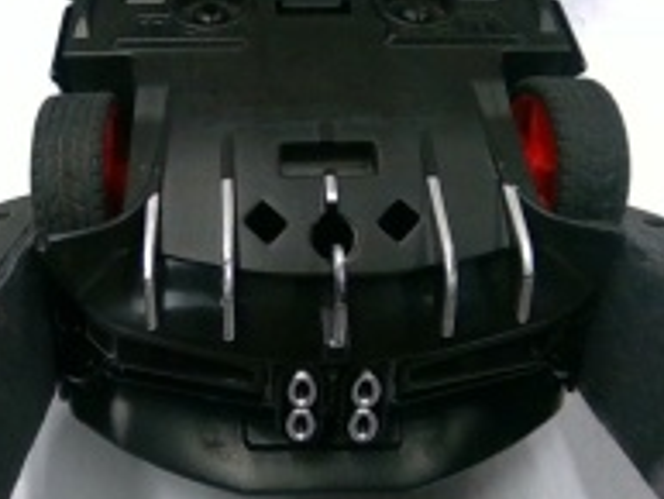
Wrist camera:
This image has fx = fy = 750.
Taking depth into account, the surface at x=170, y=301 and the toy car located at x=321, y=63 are 33 mm apart.
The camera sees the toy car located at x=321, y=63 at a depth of 85 mm.
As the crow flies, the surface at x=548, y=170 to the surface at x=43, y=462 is 78 mm.
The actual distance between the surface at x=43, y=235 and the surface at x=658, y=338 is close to 62 mm.
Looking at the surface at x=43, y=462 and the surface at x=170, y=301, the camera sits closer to the surface at x=170, y=301.
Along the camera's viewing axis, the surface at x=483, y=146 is 82 mm out.
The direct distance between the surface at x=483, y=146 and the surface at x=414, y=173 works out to 9 mm.
